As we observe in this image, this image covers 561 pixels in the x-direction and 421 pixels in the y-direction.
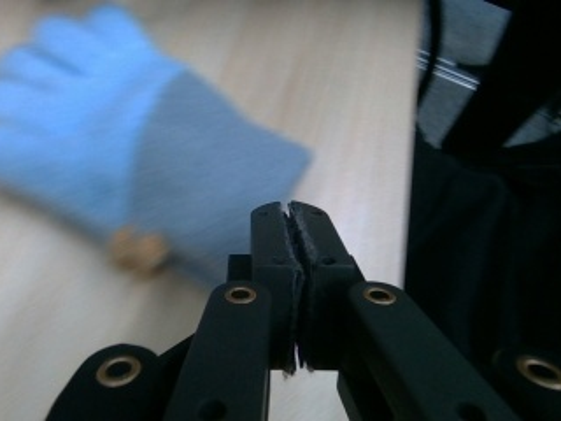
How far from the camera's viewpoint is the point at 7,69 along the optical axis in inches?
5.71

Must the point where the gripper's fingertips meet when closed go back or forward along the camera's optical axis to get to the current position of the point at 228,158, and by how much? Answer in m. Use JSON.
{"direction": "forward", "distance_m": 0.039}

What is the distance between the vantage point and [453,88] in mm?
1232

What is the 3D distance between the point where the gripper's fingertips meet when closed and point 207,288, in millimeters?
46

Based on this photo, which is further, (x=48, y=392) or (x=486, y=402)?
(x=48, y=392)

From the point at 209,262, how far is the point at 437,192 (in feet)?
0.746

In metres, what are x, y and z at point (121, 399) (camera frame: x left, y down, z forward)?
(0.021, 0.025, 0.049)

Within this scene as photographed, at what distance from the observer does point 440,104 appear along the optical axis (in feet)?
3.878

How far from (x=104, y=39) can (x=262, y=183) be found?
0.095 metres

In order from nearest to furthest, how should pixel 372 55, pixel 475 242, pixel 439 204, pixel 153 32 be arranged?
pixel 153 32 → pixel 372 55 → pixel 475 242 → pixel 439 204

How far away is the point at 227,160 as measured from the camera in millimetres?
152

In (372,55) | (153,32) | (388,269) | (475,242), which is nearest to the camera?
(388,269)

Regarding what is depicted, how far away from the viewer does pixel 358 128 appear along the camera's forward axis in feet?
0.658

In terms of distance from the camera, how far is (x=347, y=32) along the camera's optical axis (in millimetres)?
232

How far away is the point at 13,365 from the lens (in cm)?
11.6

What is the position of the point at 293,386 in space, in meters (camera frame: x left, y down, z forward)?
(-0.005, 0.064, 0.138)

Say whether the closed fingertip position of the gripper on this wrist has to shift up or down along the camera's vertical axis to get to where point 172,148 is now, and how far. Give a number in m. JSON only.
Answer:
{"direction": "up", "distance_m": 0.032}

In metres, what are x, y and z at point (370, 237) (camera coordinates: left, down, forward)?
(-0.040, 0.012, 0.174)

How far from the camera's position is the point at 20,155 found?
0.131 metres

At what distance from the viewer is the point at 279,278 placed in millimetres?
78

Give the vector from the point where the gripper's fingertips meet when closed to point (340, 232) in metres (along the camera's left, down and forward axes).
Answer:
(-0.025, 0.002, 0.057)

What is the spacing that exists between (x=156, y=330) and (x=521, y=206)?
27.2 cm

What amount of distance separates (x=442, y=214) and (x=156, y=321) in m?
0.228

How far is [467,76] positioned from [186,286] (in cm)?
138.3

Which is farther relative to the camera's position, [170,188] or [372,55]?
[372,55]

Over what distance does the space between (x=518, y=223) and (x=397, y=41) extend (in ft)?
0.499

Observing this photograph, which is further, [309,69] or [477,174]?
[477,174]
